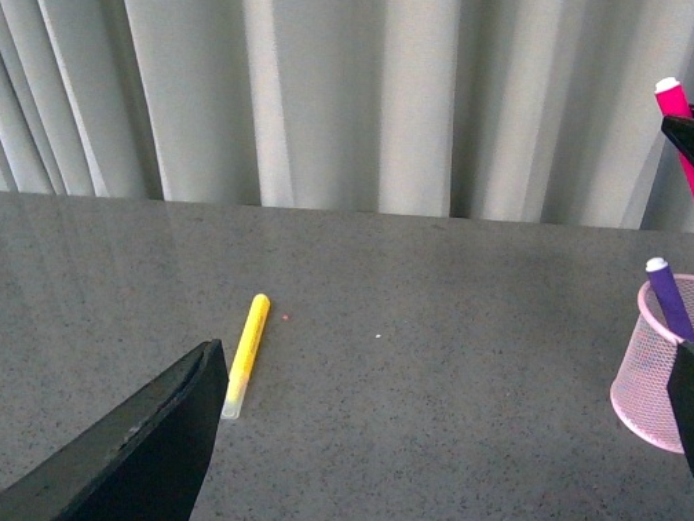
Question: Is the target, the pink pen at (x=669, y=91), left or right of where the fingers are?
Answer: right

Question: How far ahead along the tool axis is the purple pen at (x=660, y=274) from the TCP?
Answer: 23.6 cm

Question: How far ahead, along the approach direction, is the pink pen at (x=669, y=91) from the gripper fingers?
Answer: 24.2 cm

Question: Which way must you shift to be aligned with the purple pen at (x=660, y=274): left or right?
Answer: right

